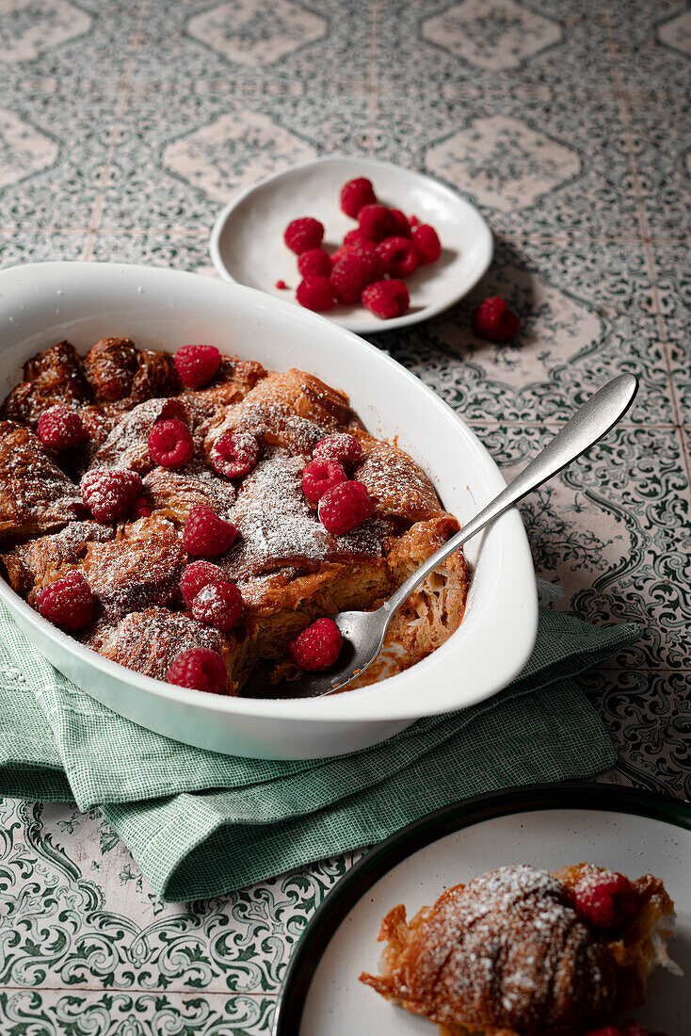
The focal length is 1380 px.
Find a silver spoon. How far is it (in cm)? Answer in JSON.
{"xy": [523, 483], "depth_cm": 53.8}
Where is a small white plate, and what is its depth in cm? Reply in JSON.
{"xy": [318, 199], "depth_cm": 82.9}
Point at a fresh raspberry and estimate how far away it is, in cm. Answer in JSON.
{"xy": [605, 899], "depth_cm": 48.0}
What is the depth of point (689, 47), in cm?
100.8
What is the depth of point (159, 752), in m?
0.545
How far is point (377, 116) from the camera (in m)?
0.926
